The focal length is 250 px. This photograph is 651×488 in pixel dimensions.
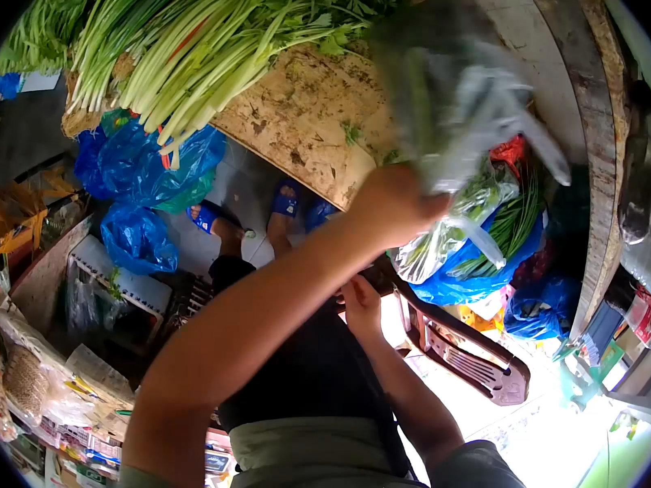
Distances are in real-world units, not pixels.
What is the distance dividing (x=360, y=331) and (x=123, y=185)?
2.896 feet

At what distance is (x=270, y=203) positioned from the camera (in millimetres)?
1053

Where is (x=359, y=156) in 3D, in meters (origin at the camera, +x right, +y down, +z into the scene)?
(0.074, -0.191, 0.522)

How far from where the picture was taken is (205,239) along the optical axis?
1006 mm

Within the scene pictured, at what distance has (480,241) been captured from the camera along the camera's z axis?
0.426 meters

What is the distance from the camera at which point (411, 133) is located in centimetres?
25.8

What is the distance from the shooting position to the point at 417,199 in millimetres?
242

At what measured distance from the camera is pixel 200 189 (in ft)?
2.498

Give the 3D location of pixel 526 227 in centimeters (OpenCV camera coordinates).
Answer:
(62.6, -5.2, 59.3)

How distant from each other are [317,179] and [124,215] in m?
0.715

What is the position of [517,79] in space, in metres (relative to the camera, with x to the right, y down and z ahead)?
(0.233, -0.201, 0.184)

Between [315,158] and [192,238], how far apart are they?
2.589ft

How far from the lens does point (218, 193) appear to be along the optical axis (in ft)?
3.158

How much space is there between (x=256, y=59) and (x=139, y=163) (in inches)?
17.33

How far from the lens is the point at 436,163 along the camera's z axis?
9.56 inches

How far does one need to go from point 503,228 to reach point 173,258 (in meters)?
1.222

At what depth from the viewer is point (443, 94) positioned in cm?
21.3
